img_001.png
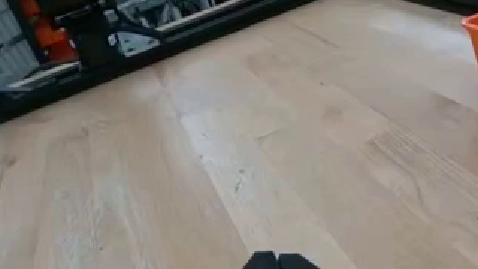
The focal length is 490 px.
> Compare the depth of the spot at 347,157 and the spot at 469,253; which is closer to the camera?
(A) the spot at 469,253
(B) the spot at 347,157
(A)
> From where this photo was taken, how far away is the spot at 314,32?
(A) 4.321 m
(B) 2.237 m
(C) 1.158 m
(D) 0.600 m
(D)
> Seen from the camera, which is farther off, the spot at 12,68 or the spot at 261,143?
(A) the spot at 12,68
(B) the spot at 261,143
(A)
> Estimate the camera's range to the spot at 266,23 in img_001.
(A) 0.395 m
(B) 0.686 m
(B)
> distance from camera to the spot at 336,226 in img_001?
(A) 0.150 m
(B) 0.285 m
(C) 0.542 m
(B)
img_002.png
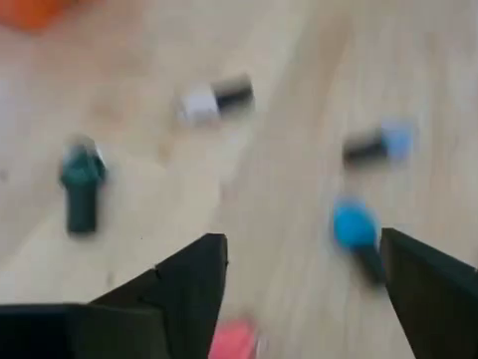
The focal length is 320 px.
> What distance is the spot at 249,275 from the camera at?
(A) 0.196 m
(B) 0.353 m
(A)
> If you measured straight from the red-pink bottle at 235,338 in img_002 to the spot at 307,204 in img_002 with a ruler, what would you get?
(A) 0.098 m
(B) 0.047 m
(A)
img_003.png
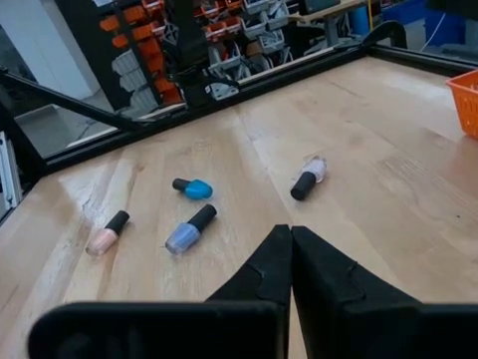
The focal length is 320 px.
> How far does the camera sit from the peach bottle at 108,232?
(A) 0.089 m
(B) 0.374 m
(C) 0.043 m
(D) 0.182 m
(B)
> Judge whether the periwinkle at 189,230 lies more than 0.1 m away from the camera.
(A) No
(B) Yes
(B)
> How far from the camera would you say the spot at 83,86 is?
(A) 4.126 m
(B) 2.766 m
(A)
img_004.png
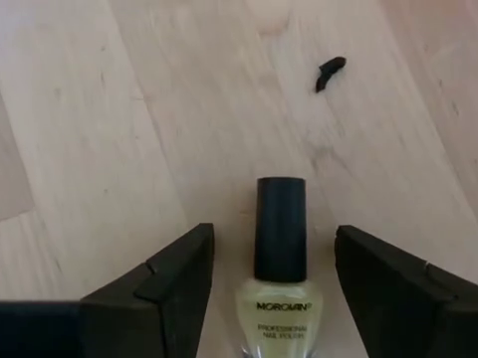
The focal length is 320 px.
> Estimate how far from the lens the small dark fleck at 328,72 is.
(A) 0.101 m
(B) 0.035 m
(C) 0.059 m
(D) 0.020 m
(A)
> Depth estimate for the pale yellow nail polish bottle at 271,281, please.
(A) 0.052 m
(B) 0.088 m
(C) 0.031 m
(B)
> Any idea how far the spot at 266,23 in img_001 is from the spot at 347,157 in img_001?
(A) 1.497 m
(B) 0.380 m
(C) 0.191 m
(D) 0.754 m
(B)
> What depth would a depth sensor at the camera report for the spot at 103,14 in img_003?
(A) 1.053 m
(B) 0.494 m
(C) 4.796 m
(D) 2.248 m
(D)
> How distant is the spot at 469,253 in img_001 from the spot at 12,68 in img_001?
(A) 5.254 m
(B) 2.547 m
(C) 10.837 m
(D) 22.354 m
(B)
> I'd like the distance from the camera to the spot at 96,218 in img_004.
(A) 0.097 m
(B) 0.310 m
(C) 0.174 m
(A)
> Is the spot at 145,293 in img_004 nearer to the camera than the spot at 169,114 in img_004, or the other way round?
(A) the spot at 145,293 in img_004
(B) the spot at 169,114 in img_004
(A)
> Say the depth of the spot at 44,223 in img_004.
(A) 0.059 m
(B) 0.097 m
(B)
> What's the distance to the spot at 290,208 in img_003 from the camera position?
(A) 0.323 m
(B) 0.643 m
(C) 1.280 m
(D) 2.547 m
(A)
